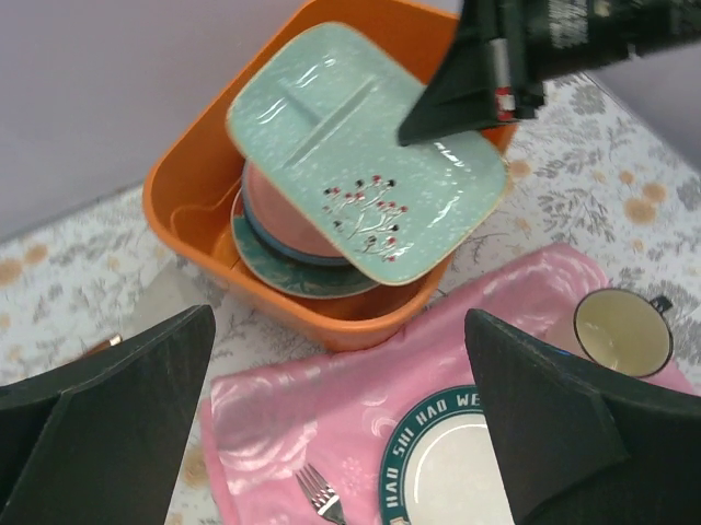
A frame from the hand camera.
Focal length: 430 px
How far must the arm move sideways so the gripper is aligned with the pinkish plate near 275,213?
left 7.1 cm
How much farther forward along the gripper's pointing direction is the fork near 319,493 than the fingertips?
roughly 1.3 cm
Identify whether the fork near 319,493 is left or right of the gripper in the image.
left
does the tool need to go right to center on the orange plastic bin near 165,186
no
Straight-line distance, gripper fingertips to the cream mug near 623,331?
roughly 39.9 cm
I need to know which of the teal plate near 297,279 and the pale mint squarish plate near 362,153 is closer to the gripper fingertips.
the pale mint squarish plate
